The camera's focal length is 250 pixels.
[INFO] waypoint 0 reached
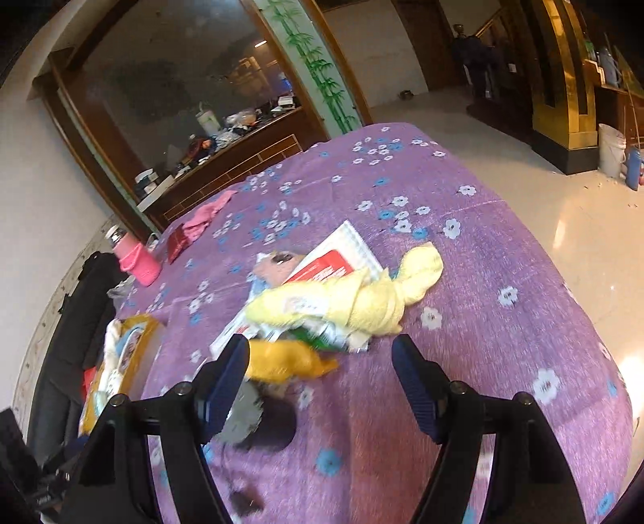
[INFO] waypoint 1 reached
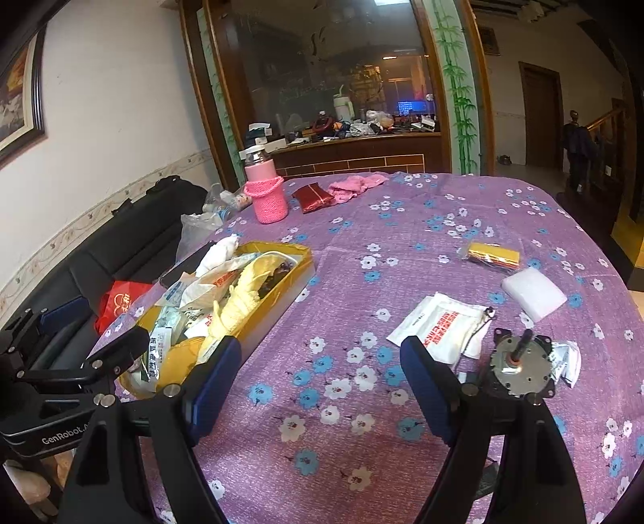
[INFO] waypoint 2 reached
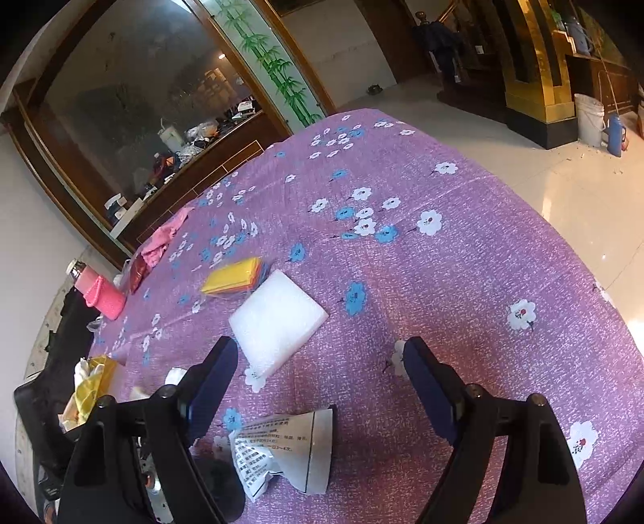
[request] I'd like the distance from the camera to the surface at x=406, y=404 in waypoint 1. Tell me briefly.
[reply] It's roughly 18.3cm from the lens.
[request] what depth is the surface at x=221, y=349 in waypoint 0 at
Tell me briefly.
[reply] Approximately 27.7cm.
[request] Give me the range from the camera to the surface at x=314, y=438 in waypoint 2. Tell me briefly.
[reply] Somewhere near 11.4cm.
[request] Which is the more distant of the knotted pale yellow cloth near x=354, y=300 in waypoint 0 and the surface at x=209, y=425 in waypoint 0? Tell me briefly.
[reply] The knotted pale yellow cloth near x=354, y=300 in waypoint 0 is more distant.
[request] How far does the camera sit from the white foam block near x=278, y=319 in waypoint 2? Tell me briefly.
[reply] Looks like 18.4cm.
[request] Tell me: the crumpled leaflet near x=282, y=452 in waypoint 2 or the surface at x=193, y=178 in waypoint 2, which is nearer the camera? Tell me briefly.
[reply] I'd say the crumpled leaflet near x=282, y=452 in waypoint 2.
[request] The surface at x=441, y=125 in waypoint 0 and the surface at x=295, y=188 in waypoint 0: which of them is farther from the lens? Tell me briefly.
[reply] The more distant is the surface at x=441, y=125 in waypoint 0.
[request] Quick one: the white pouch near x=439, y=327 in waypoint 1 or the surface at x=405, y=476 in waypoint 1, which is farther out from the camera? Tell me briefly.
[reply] The white pouch near x=439, y=327 in waypoint 1 lies farther out.
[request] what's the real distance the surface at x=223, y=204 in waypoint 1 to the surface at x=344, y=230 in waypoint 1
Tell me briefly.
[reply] I'd say 104.7cm.
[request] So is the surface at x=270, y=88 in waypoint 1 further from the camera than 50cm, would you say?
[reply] yes
